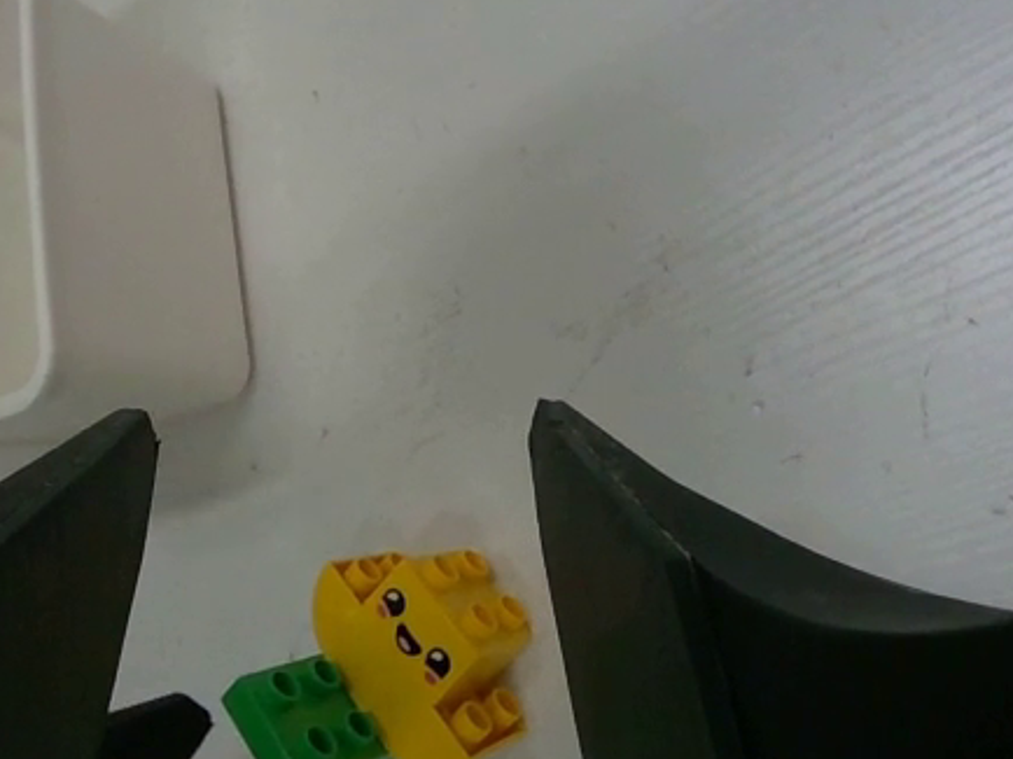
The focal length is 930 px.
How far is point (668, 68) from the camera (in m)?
0.25
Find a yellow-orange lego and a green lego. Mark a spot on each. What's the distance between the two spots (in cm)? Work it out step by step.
Yellow-orange lego: at (423, 631), depth ≈ 23.3 cm
Green lego: at (299, 720), depth ≈ 22.5 cm
Difference across the image ≈ 3.6 cm
Depth difference = 23.3 − 22.5 = 0.8 cm
Distance = √(difference across the image² + depth difference²) = √(3.6² + 0.8²) = 3.7 cm
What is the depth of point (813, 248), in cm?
22.1
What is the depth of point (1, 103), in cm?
34.5
